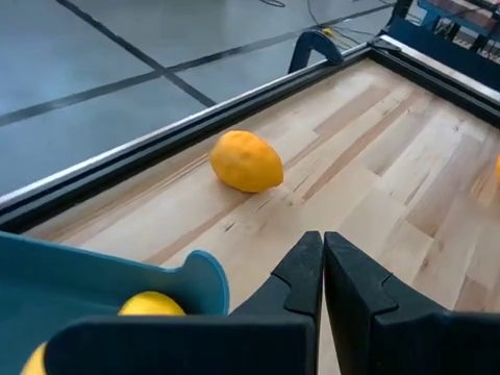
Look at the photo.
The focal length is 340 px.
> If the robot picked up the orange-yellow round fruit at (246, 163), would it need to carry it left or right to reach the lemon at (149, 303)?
Left.
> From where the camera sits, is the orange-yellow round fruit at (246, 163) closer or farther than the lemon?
Farther.
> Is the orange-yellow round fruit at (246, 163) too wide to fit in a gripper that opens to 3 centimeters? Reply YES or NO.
YES.
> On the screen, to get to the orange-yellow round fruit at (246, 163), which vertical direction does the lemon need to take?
Up.
